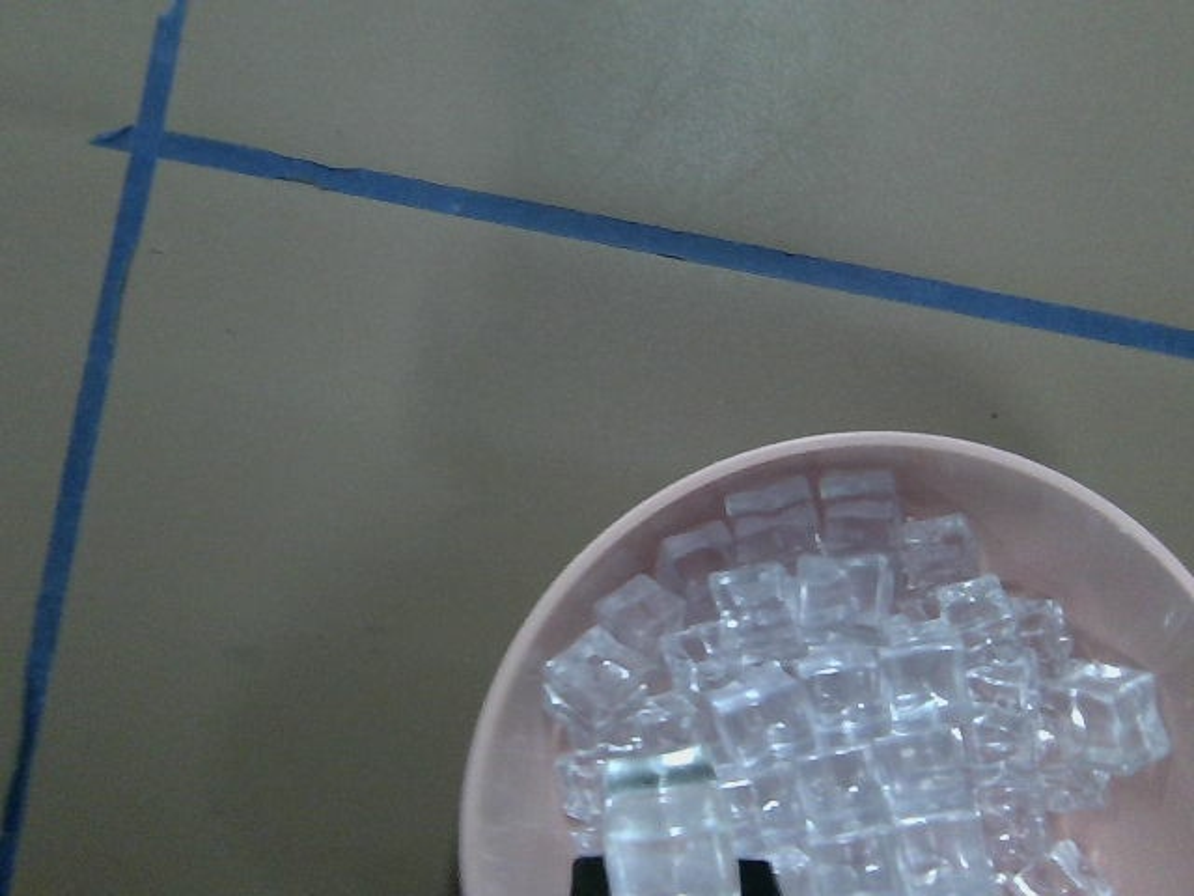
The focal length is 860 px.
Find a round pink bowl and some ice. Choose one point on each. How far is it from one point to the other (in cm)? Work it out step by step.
Round pink bowl: at (1058, 542), depth ≈ 23.1 cm
Ice: at (668, 829), depth ≈ 15.2 cm
Offset in the image plane ≈ 11.9 cm
Depth offset = 23.1 - 15.2 = 7.9 cm
Total distance = √(offset in the image plane² + depth offset²) = √(11.9² + 7.9²) = 14.3 cm
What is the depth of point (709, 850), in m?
0.15
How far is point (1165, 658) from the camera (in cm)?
22.9
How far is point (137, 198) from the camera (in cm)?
30.9
